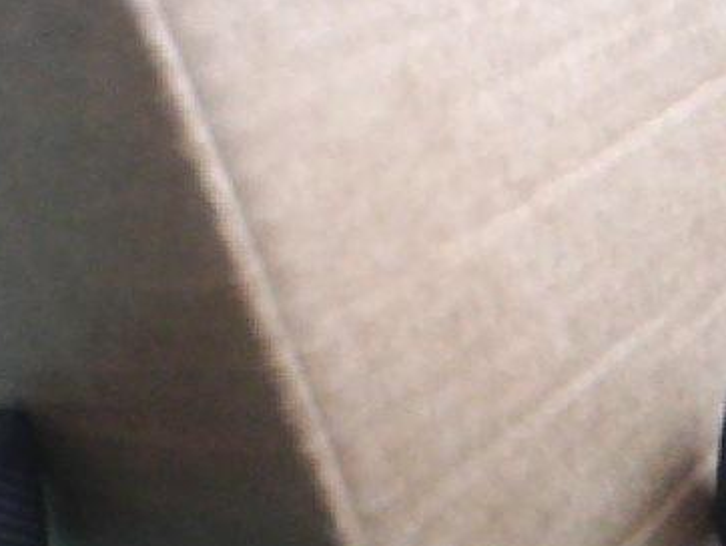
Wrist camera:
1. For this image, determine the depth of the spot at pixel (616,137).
about 12.2 centimeters
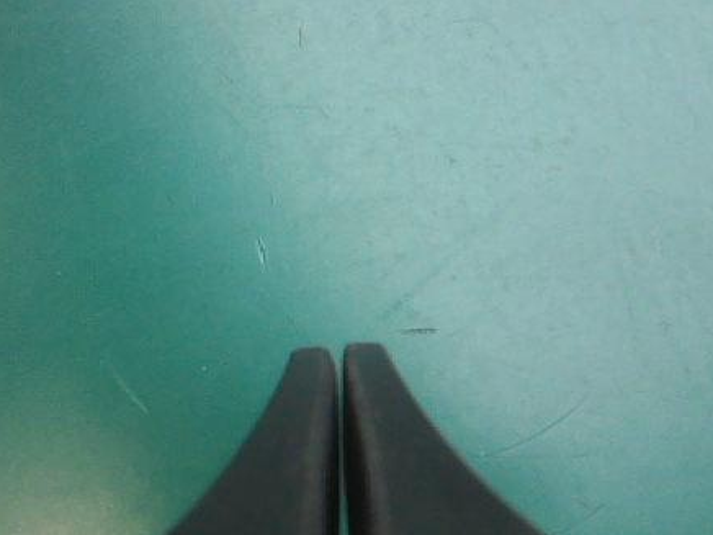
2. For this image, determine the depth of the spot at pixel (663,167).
about 23.7 centimeters
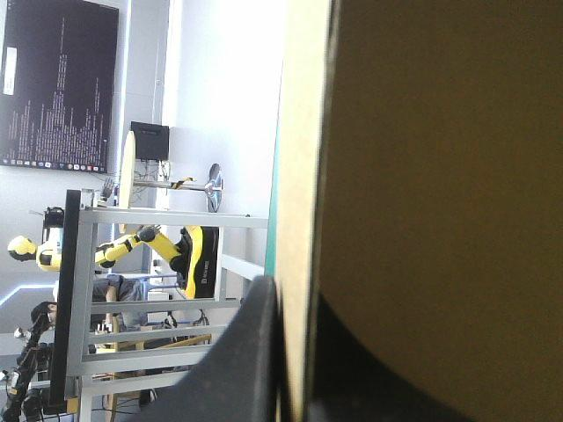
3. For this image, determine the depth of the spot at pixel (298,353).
about 7.8 centimeters
